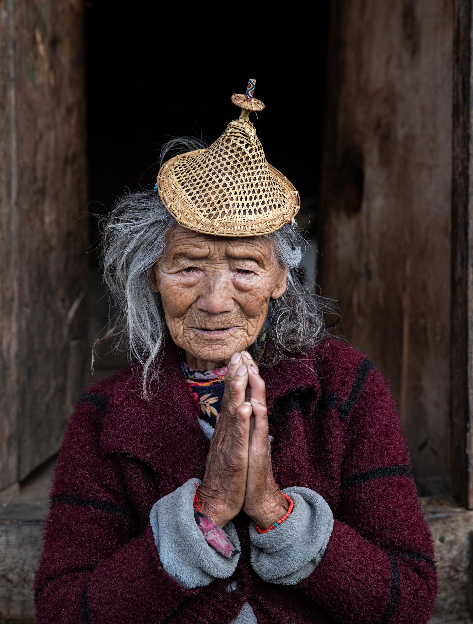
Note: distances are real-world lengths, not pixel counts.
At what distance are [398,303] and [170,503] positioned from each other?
196 cm

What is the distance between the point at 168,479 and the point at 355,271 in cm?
209

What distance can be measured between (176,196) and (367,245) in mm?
1852

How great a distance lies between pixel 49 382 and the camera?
120 inches

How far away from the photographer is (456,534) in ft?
7.27

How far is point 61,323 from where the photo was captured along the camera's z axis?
3.20m

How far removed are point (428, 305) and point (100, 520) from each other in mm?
1958

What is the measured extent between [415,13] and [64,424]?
3.01m

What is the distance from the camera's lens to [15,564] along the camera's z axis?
2252mm

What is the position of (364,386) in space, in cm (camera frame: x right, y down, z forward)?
(40, 23, 172)

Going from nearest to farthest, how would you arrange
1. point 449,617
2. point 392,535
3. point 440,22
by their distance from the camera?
point 392,535 < point 449,617 < point 440,22

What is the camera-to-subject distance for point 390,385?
10.2ft

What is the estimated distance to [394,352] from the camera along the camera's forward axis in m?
3.04

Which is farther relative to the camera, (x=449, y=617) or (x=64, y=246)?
(x=64, y=246)

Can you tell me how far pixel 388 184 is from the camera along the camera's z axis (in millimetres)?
3080

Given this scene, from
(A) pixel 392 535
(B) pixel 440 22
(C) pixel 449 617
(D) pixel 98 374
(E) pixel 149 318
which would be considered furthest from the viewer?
(D) pixel 98 374

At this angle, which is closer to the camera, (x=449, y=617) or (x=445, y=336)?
(x=449, y=617)

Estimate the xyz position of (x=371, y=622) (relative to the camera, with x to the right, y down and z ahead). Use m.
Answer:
(0.36, 0.83, 1.48)

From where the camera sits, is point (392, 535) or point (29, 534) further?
point (29, 534)

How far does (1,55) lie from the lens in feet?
7.76

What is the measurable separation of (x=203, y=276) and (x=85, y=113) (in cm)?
240

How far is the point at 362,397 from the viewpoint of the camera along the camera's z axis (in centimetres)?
170

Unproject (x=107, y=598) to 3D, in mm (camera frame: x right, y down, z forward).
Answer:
(-337, 749, 1438)
